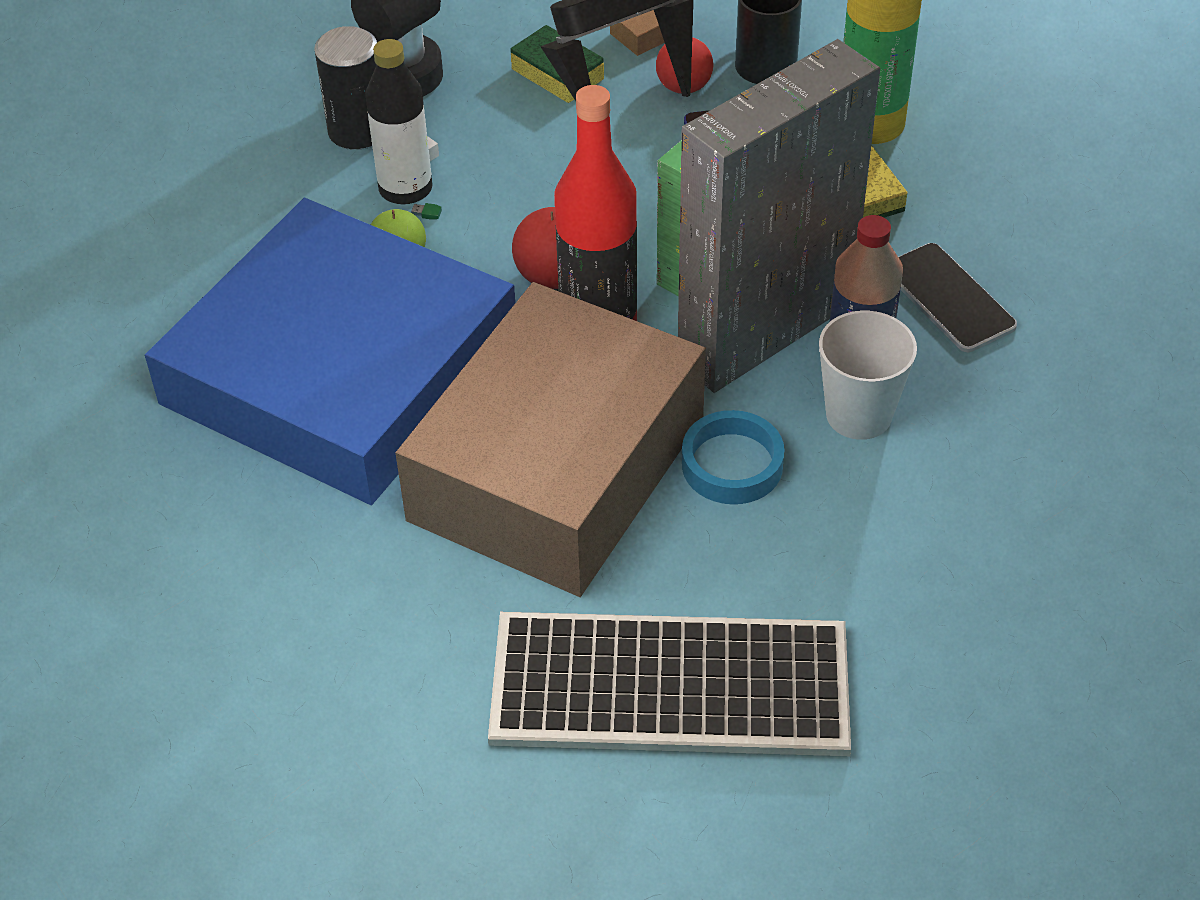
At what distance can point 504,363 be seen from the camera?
1.763m

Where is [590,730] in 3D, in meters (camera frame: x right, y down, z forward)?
(-0.008, 0.234, 1.607)

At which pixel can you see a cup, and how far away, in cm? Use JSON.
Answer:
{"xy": [865, 357], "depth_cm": 183.5}

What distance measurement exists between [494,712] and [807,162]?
1.842ft

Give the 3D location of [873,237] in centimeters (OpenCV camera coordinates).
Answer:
(24.8, -19.3, 175.4)

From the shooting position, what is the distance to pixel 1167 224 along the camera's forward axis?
6.594 feet

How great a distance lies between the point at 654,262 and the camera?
1986mm

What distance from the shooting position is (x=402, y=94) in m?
1.949

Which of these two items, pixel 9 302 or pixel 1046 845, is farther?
pixel 9 302

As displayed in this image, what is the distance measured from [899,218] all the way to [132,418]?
81.0cm

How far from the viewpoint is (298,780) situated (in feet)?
5.240

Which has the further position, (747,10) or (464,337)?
(747,10)

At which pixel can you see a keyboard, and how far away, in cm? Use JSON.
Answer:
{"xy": [671, 684], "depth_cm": 163.2}

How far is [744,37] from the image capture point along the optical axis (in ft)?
7.001

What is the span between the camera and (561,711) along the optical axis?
1.620 meters

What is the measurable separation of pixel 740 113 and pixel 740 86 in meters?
0.506

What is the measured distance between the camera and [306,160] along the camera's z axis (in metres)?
2.098

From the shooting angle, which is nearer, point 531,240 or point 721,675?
point 721,675

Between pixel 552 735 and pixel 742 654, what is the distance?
0.587 feet
